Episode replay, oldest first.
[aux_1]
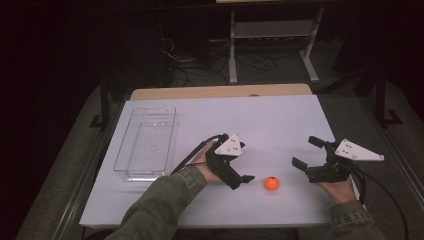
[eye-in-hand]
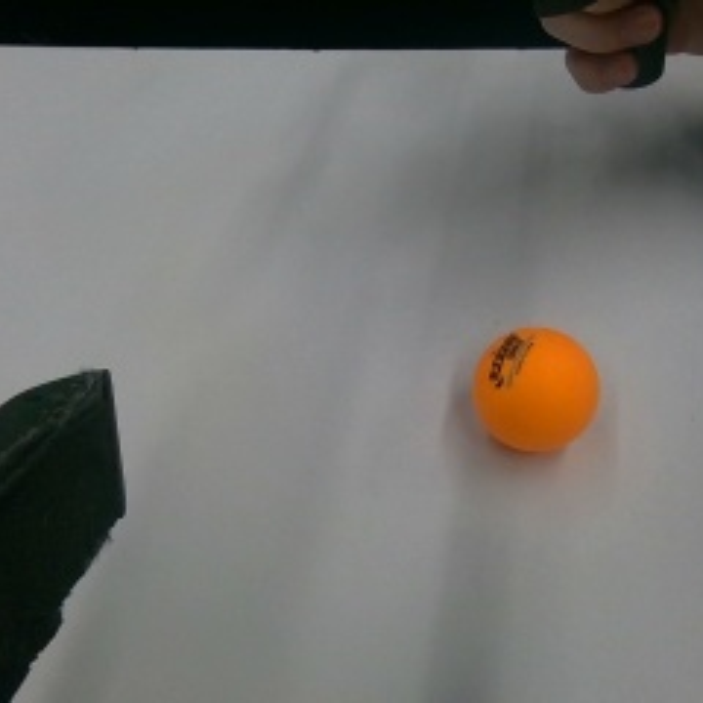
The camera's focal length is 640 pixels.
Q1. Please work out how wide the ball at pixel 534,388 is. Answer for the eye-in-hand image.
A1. Approx. 3.9 cm

